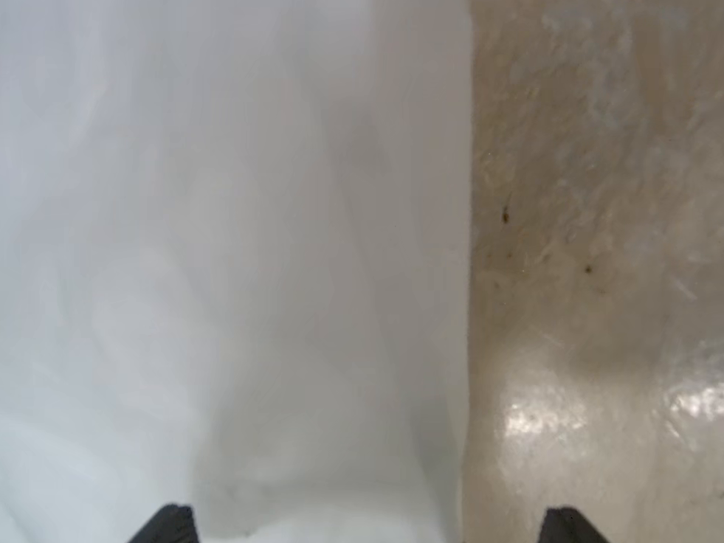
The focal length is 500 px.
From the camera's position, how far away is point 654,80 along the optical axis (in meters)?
0.102

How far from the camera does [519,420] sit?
13.2cm

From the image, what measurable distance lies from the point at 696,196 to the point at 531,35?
48mm

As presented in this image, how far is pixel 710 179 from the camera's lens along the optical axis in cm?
10.3

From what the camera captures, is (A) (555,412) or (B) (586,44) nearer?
(B) (586,44)

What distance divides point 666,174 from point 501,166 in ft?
0.113

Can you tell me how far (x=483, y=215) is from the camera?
0.122 meters

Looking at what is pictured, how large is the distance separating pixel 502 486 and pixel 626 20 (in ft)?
0.366

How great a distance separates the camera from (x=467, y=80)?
0.115 meters

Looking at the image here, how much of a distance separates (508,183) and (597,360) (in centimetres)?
4.6

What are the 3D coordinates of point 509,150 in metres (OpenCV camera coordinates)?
(0.035, -0.027, 0.116)

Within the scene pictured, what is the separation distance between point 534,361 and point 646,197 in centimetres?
4.5

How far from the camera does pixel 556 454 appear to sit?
0.130 m

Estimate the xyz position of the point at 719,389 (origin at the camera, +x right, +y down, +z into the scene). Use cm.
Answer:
(8.1, 2.5, 11.2)

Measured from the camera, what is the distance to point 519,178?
0.382ft

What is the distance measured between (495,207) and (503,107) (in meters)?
0.022

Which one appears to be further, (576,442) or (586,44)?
(576,442)

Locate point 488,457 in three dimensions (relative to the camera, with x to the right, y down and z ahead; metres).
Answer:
(0.035, 0.048, 0.137)

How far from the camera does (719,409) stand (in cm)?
11.3

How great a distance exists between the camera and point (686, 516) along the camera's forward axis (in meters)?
0.122
